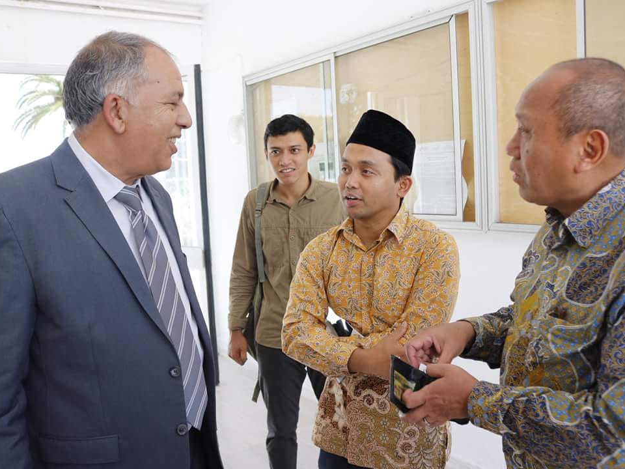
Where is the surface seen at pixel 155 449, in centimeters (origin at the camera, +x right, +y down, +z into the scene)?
(-39, 54, 135)

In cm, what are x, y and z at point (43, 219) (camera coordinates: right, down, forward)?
(-62, -4, 124)

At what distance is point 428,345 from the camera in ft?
4.52

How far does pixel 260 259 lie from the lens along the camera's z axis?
2.72 m

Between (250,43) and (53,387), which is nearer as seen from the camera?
(53,387)

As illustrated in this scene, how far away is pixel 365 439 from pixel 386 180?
79 cm

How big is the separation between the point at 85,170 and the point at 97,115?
15 centimetres

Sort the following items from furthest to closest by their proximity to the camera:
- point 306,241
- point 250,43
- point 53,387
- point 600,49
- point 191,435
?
point 250,43
point 306,241
point 600,49
point 191,435
point 53,387

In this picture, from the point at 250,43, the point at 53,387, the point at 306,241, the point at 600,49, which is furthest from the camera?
the point at 250,43

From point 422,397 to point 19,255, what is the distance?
0.94 meters

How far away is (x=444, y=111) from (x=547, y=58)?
0.61 meters

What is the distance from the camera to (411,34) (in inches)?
120

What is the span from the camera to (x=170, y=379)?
1360 millimetres

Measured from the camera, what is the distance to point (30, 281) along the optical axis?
1206 mm

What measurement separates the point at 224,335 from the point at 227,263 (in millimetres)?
770

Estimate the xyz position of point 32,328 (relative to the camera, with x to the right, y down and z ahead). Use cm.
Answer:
(-63, 21, 123)

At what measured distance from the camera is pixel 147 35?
16.4ft

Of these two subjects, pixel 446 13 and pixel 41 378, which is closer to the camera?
pixel 41 378

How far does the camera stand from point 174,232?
5.61ft

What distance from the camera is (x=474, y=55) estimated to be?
2.68m

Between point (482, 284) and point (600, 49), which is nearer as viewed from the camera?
point (600, 49)

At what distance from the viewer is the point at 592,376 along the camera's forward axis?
3.28 ft

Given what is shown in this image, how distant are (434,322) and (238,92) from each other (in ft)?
12.7
